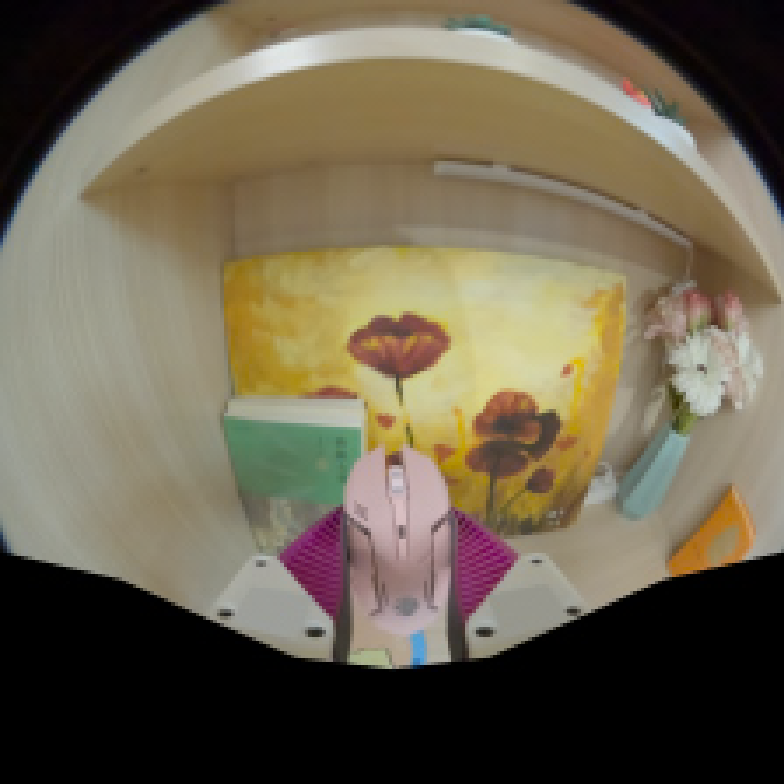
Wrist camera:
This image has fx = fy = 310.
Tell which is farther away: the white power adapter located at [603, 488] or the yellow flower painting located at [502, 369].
The white power adapter.
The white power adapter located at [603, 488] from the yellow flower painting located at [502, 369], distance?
360 mm.
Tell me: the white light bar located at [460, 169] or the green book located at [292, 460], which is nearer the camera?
The white light bar.
